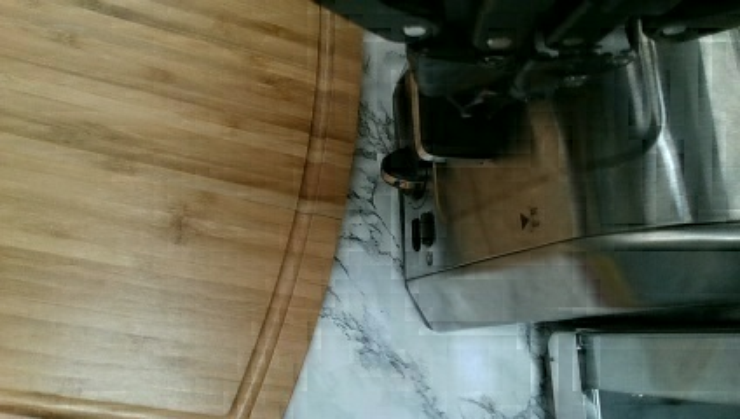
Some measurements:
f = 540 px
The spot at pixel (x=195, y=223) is 0.019 m above the work surface.
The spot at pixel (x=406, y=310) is 0.000 m above the work surface.
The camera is 0.298 m above the work surface.
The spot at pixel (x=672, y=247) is 0.177 m above the work surface.
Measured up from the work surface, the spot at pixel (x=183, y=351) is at 0.019 m.
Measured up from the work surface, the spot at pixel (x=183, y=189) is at 0.019 m.
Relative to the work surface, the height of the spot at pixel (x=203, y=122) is 0.019 m.
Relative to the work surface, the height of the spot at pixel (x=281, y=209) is 0.019 m.
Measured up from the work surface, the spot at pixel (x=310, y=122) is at 0.019 m.
